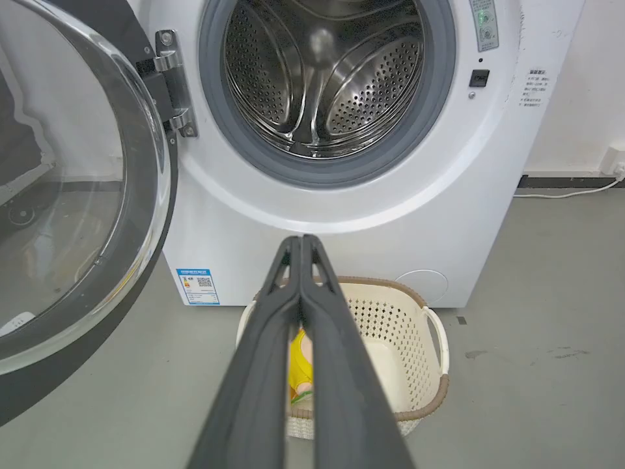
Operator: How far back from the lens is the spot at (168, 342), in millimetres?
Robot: Roughly 662 millimetres.
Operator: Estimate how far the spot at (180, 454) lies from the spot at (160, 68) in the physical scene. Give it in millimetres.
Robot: Straight line: 570 millimetres.
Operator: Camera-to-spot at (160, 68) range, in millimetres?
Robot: Maybe 383 millimetres.
